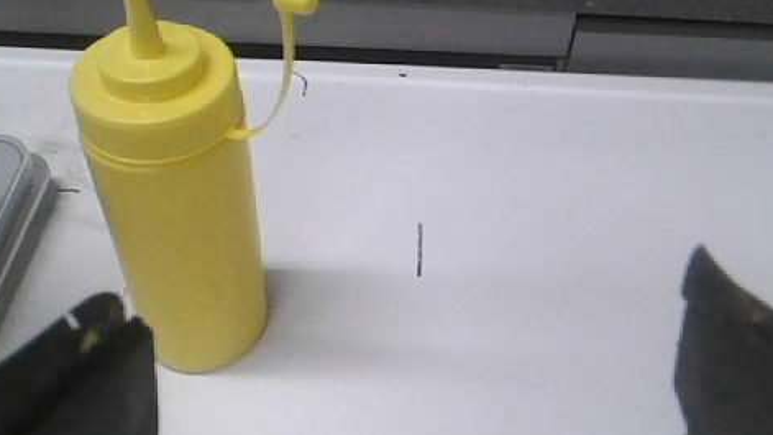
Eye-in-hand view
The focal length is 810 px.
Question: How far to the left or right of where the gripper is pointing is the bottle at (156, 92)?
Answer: Something like 8.8 cm left.

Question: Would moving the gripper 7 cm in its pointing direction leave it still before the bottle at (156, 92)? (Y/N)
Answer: Y

